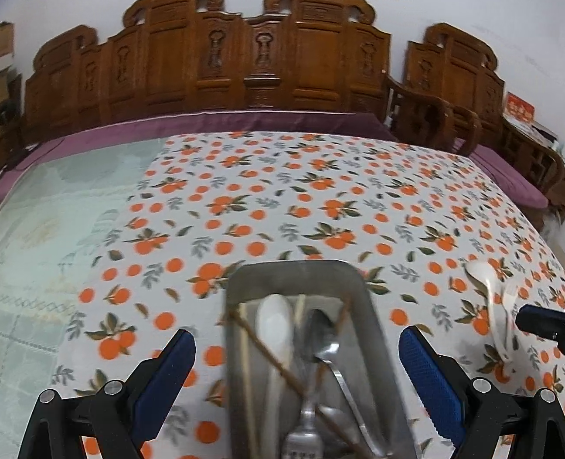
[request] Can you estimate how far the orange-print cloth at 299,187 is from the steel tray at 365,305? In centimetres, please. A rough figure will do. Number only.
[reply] 25
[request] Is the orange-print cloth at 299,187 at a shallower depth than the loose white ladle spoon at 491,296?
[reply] no
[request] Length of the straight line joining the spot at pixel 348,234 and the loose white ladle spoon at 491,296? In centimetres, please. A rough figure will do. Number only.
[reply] 22
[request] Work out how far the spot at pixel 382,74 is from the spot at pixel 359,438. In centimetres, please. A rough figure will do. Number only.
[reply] 137
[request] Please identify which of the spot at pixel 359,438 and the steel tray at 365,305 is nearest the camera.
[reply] spot at pixel 359,438
